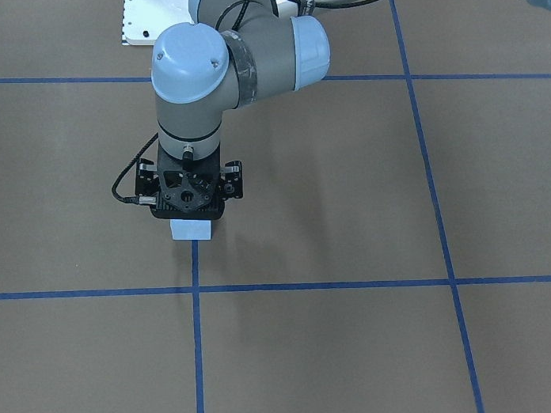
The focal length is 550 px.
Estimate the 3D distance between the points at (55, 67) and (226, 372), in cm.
62.9
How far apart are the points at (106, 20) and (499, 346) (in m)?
0.886
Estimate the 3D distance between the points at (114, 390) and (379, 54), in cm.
76.6
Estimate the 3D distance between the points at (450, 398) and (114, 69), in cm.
78.3
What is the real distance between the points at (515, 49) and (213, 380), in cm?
85.8
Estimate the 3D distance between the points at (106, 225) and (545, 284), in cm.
70.2
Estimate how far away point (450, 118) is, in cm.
99.2
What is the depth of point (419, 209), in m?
0.913
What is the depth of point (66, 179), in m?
0.902
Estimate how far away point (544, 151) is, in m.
0.968
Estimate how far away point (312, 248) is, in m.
0.875
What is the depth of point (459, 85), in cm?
101.9
